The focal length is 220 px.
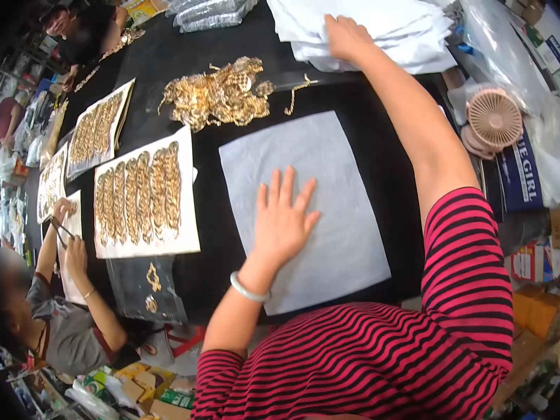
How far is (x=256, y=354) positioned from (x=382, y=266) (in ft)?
0.882

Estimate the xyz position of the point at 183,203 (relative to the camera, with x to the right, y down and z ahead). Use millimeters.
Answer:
(-203, -13, 421)

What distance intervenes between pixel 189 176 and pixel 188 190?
2.9cm

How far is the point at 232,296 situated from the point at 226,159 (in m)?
0.265

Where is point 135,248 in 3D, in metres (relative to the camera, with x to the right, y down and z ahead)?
(-0.362, 0.095, 0.442)

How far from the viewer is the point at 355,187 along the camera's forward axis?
38.3 centimetres

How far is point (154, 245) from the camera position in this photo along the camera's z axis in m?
0.433

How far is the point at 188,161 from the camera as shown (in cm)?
42.2

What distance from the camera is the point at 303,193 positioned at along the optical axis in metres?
0.379

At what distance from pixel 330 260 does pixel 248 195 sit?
0.636 feet

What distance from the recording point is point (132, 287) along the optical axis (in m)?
0.437

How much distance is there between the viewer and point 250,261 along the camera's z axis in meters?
0.353

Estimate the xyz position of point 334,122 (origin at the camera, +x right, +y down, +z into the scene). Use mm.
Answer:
(106, -176, 394)

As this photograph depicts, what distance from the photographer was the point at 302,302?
0.369m

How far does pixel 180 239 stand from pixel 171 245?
1.16 inches

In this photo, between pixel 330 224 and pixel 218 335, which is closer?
pixel 218 335

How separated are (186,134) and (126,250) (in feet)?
1.088

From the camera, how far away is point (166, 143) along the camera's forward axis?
0.451m

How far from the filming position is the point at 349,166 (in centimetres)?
38.6
